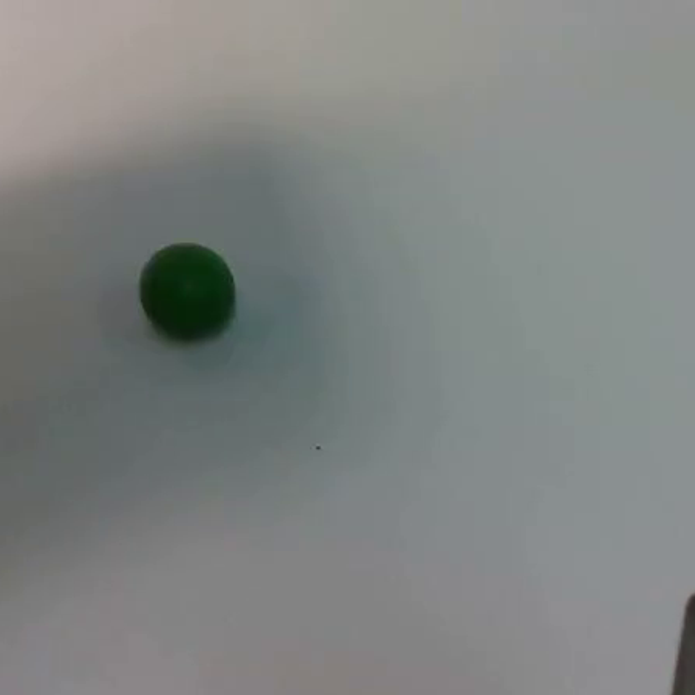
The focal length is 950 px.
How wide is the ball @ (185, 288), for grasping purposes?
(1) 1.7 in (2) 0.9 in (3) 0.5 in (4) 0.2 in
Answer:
1
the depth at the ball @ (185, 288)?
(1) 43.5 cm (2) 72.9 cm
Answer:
1
